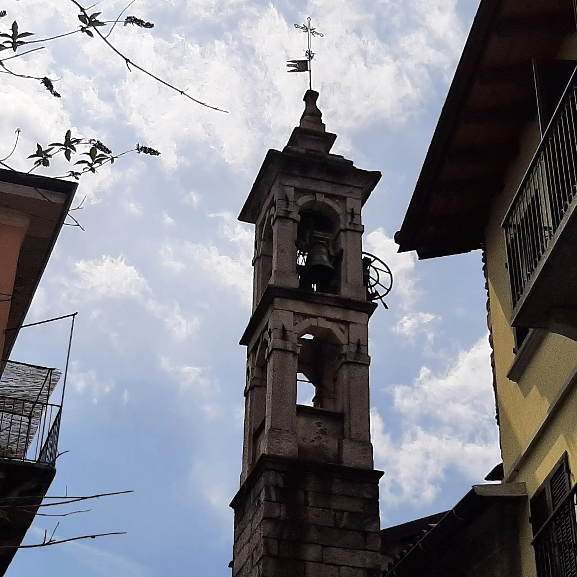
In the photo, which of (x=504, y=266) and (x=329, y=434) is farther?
(x=329, y=434)

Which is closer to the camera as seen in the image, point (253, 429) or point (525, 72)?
point (525, 72)

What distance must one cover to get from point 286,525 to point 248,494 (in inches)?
43.3

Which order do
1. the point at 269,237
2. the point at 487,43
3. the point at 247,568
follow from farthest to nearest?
the point at 269,237, the point at 247,568, the point at 487,43

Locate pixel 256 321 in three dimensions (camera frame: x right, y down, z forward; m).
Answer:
(-0.53, 0.53, 18.12)

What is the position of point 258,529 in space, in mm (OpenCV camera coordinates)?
(-421, 3348, 15430)

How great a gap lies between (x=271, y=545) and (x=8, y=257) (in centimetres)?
683

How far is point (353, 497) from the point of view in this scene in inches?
628

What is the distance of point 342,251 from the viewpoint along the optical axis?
1833cm

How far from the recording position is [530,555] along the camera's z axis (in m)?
8.03

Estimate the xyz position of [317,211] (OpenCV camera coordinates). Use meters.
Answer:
(0.49, -1.32, 18.97)

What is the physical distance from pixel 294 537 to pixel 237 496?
169cm

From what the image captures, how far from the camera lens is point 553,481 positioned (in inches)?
302

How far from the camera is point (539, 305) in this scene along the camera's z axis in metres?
6.74

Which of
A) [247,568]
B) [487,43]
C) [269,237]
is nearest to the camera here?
[487,43]

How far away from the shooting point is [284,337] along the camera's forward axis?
1711 centimetres

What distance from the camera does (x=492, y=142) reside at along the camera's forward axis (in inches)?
372

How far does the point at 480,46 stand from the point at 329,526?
882cm

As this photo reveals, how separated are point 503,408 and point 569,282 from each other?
2.79 m

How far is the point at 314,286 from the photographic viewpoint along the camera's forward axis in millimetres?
18297

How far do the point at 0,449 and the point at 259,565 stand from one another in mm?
7249

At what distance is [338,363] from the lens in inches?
688

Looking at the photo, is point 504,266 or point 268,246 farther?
point 268,246
